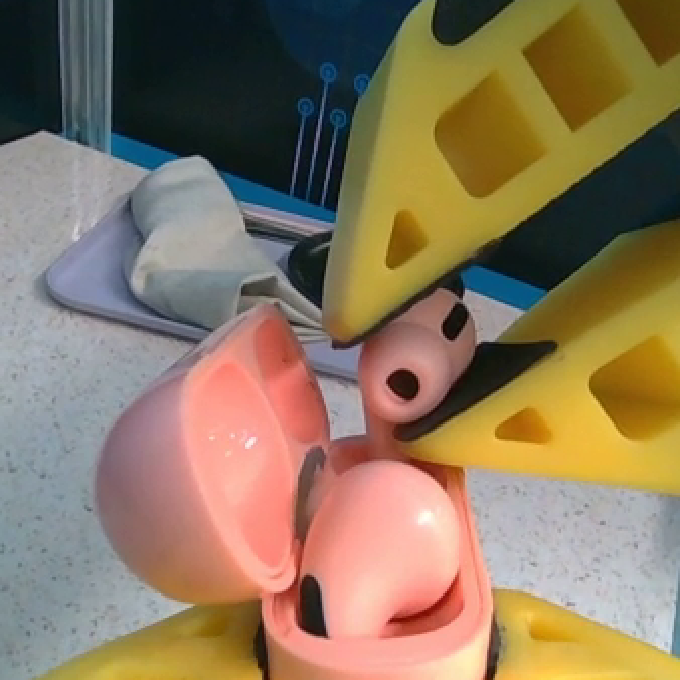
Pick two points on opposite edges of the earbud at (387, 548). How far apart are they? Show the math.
Actual span ≈ 1.5 cm
Opposite edges: (304, 548), (459, 548)
Apparent span = 459 − 304 = 155 px
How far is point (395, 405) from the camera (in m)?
0.10
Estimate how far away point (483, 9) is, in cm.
8.2
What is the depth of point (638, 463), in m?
0.09
